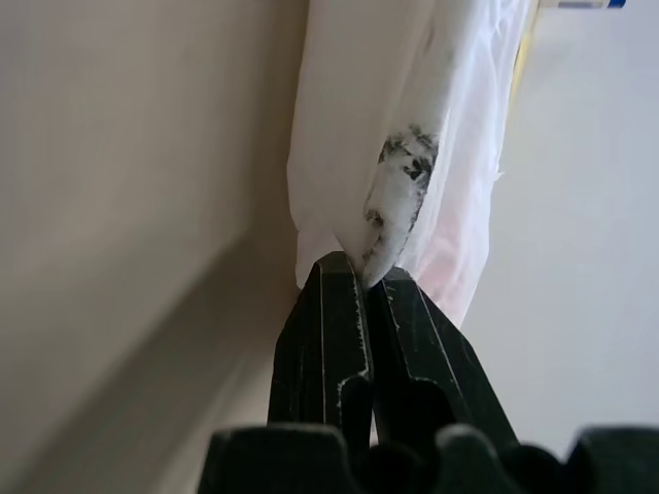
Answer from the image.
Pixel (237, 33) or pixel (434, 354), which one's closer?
Pixel (434, 354).
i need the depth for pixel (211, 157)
8.7 cm.
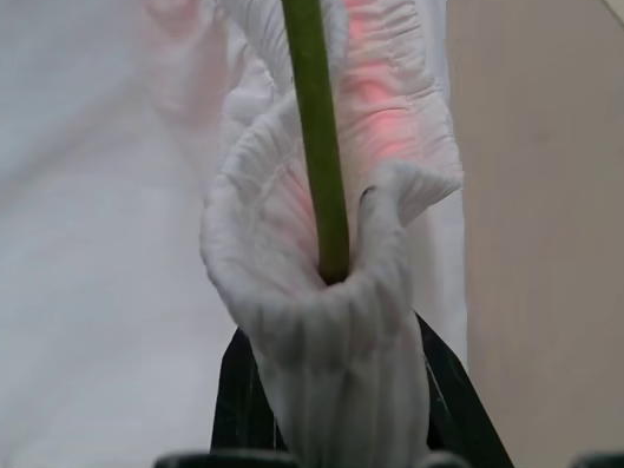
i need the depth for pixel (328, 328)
6.7 cm.
